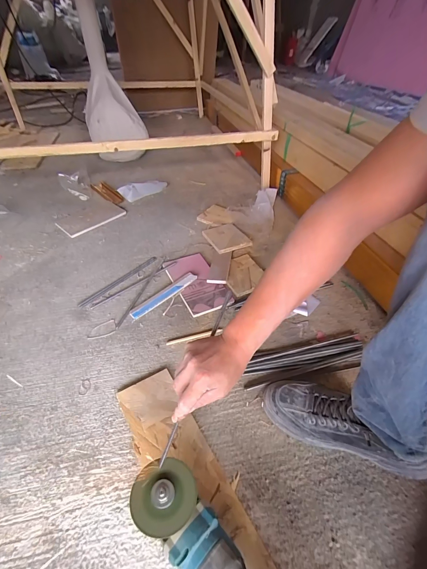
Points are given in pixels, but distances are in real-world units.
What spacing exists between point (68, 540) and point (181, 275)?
57.3cm

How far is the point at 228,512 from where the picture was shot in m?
0.369

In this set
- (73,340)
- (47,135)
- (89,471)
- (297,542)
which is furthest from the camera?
(47,135)

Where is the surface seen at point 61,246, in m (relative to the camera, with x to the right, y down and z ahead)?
(-0.506, -0.121, 0.884)

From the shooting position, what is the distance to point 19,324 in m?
0.632

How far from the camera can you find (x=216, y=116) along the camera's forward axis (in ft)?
5.839

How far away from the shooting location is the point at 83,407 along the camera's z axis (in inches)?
19.09

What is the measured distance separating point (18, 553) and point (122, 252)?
0.699 meters

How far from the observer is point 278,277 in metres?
0.369

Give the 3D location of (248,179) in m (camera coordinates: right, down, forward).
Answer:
(0.152, -0.467, 1.266)

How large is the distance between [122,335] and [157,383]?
0.163m

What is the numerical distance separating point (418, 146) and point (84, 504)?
0.601 metres

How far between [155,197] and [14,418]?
91.6 centimetres

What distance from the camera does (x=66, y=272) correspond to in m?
0.783

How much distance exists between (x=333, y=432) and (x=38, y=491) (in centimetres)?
47.2

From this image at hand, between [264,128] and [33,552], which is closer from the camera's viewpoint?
[33,552]

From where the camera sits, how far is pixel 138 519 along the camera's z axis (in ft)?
0.957

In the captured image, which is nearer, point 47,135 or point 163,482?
point 163,482

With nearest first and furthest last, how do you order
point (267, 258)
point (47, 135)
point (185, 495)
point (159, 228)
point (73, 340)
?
point (185, 495) < point (73, 340) < point (267, 258) < point (159, 228) < point (47, 135)

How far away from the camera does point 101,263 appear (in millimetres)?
808

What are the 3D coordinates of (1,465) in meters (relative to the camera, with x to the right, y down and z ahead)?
(-0.355, 0.304, 0.413)

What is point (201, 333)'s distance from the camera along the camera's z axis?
2.029 ft
